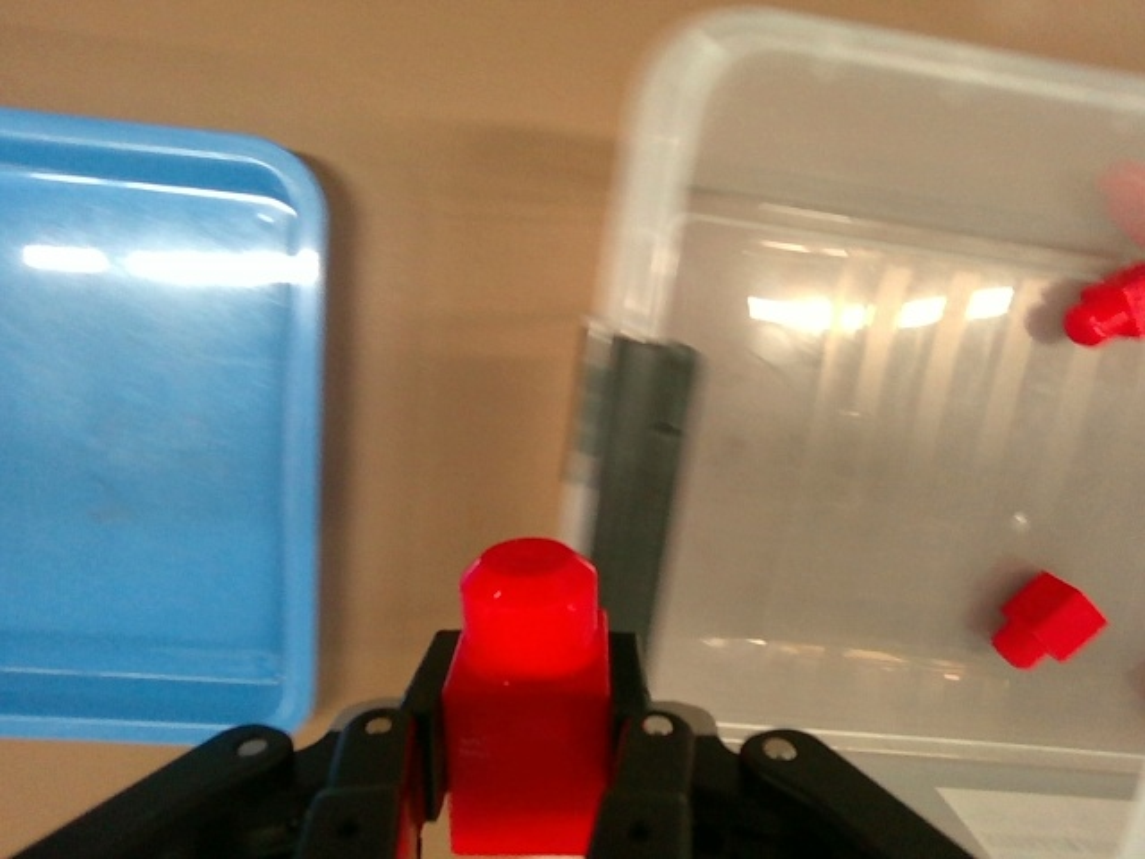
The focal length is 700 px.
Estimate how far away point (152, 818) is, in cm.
9.2
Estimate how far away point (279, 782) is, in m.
0.107
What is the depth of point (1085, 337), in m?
0.386
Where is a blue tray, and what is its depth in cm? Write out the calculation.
Position in the image: (165, 249)
Opposite edges: (162, 129), (162, 741)
Size in the image = 741 − 129 = 612 px
True size ≈ 32.7 cm
Depth = focal length × true size ÷ size in the image = 700 × 32.7 ÷ 612 = 37.4 cm
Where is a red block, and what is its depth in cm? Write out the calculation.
Position in the image: (1051, 618)
Opposite edges: (1007, 658), (1080, 592)
Size in the image = √((1080 − 1007)² + (658 − 592)²) = 98 px
True size ≈ 5.7 cm
Depth = focal length × true size ÷ size in the image = 700 × 5.7 ÷ 98 = 40.7 cm
